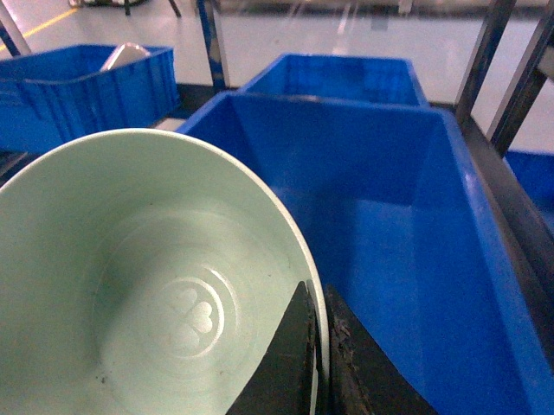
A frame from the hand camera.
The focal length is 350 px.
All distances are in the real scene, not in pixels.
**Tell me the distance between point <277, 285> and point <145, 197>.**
Around 58 mm, point to point.

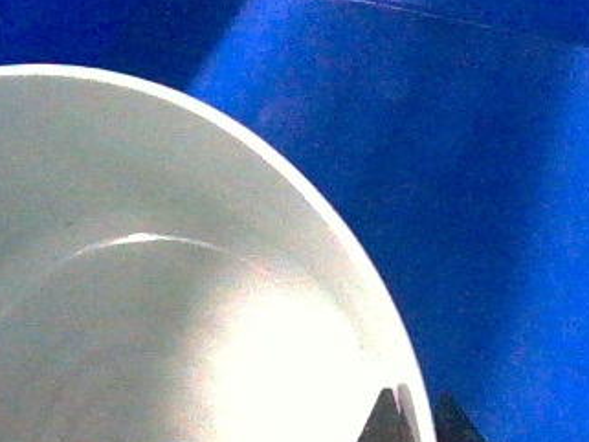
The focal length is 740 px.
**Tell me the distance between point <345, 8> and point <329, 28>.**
Around 17 mm, point to point.

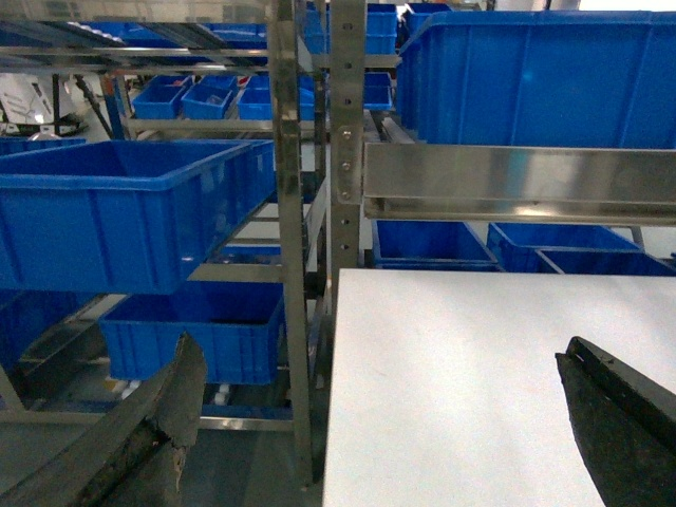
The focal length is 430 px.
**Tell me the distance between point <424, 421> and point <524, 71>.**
Around 421 mm, point to point.

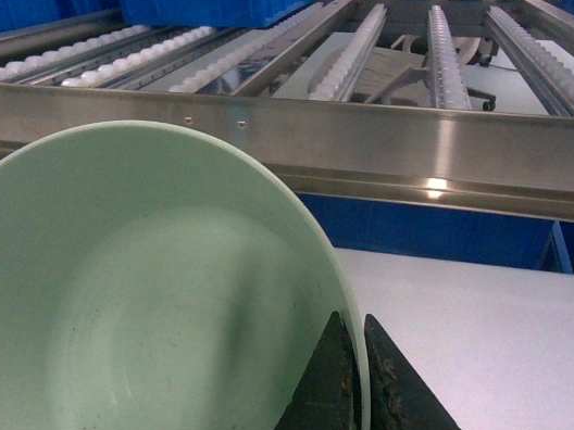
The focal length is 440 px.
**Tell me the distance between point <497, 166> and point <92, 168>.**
Around 386 mm, point to point.

